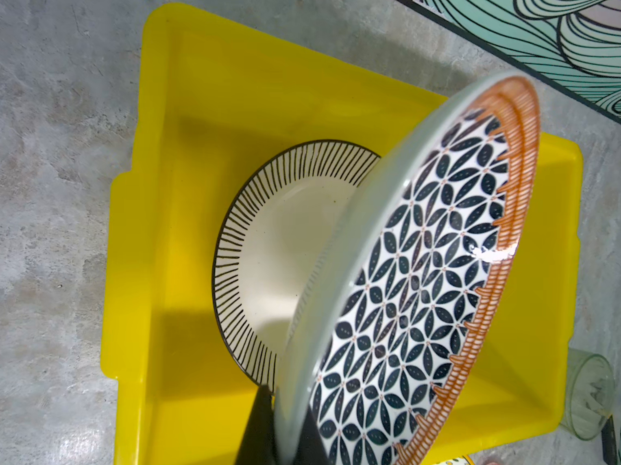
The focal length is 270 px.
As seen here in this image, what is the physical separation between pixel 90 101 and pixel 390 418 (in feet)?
0.958

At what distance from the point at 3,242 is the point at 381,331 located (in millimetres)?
252

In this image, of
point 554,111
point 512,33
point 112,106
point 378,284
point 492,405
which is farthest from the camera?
point 554,111

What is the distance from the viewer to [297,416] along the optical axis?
0.067 meters

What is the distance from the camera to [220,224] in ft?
0.725

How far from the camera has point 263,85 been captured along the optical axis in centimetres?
17.0

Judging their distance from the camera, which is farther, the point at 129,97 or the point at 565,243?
the point at 565,243

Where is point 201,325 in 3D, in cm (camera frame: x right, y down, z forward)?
(-9.0, 7.2, 21.4)

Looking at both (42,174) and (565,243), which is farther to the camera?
(565,243)

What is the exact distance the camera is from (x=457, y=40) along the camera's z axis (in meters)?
0.357

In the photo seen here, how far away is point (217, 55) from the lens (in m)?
0.143

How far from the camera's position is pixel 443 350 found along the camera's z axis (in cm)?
20.6

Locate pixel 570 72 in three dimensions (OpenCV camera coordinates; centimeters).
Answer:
(37.8, -22.0, 46.6)

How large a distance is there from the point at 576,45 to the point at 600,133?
16.1 cm

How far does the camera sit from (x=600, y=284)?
515 millimetres

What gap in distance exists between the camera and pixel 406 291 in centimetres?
16.9

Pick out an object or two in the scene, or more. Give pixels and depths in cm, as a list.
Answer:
- round cream striped plate (272, 253): 23.1 cm

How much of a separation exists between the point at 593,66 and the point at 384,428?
22.22 inches
